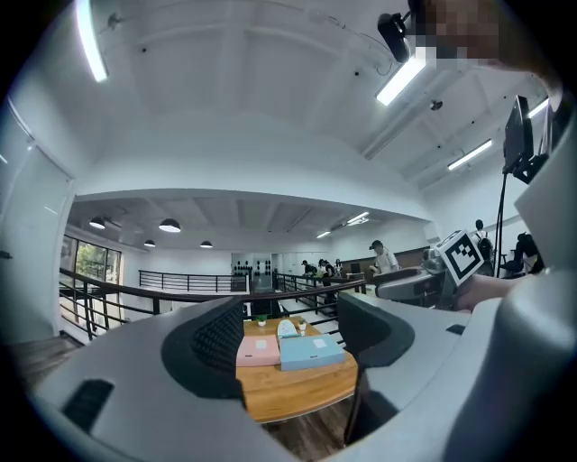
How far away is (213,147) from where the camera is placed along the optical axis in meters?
1.565

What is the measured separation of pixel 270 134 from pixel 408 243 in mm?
5458

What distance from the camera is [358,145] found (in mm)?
2499

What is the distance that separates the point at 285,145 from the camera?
192.3cm

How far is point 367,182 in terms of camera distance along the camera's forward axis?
227.6 centimetres

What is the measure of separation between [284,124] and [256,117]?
19.81 inches

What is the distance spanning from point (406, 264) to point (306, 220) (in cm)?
451.7

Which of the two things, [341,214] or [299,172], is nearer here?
[299,172]

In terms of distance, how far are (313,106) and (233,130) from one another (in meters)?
1.361

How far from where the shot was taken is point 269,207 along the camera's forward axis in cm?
523.7

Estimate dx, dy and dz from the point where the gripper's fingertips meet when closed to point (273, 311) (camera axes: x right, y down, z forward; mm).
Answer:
(-178, 814, 1202)

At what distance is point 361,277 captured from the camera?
549.0 centimetres

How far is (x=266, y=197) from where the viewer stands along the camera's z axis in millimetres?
1675

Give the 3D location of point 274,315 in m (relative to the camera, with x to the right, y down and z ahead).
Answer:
(-0.160, 0.904, 1.300)

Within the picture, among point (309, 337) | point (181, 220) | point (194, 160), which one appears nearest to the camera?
point (309, 337)

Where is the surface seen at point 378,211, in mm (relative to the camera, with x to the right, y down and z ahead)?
(1614, -333, 2231)

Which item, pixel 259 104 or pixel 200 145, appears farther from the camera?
pixel 259 104

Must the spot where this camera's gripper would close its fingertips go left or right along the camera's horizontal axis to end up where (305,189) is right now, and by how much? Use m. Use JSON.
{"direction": "right", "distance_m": 0.200}

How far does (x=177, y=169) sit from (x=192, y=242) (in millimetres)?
5914

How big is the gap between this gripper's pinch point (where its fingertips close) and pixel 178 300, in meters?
1.593

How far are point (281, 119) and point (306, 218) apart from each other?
4489 millimetres

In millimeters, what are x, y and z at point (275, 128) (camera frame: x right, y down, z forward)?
(-239, -1699, 1979)

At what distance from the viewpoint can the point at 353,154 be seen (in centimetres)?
241.5

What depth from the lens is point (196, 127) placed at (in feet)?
5.170

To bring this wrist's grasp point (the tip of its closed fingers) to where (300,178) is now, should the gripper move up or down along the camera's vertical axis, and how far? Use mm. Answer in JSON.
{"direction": "up", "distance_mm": 767}

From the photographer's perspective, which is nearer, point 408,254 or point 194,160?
point 194,160

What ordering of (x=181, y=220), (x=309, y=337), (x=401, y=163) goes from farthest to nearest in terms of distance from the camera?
(x=181, y=220) → (x=401, y=163) → (x=309, y=337)
